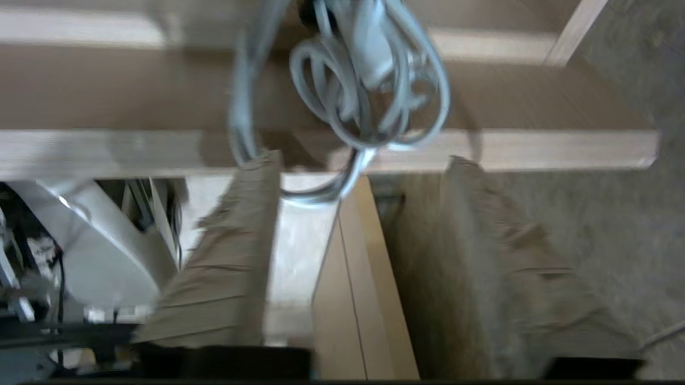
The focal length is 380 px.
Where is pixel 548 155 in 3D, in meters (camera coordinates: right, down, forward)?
(0.108, -0.020, 0.198)

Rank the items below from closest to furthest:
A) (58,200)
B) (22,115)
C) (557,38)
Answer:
(22,115)
(557,38)
(58,200)

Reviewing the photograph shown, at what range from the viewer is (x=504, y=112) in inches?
7.81

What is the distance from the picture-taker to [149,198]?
562 millimetres

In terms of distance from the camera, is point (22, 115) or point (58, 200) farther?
point (58, 200)

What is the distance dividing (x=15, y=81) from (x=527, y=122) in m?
0.249

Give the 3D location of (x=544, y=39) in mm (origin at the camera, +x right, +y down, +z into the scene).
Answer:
(123, -93, 228)

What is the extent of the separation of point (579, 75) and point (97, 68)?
0.885 ft

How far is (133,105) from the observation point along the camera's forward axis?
0.165 meters

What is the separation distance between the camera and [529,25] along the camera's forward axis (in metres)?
0.231

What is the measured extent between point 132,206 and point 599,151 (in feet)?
1.833

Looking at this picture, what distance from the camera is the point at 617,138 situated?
0.200m

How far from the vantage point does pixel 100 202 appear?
0.499 m

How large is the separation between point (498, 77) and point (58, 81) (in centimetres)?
23.0

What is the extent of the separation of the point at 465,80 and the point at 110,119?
183 millimetres

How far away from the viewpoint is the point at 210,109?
0.167 meters

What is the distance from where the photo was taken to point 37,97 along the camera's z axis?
6.40 inches

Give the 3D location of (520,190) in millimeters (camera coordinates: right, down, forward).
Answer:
(215, -3, 455)

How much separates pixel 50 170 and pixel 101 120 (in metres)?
0.030

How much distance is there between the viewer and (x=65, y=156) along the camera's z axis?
15.5cm

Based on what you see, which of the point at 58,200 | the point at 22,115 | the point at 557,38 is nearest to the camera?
the point at 22,115

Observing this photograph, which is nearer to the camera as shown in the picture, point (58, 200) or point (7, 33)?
point (7, 33)

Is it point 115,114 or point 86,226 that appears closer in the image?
point 115,114
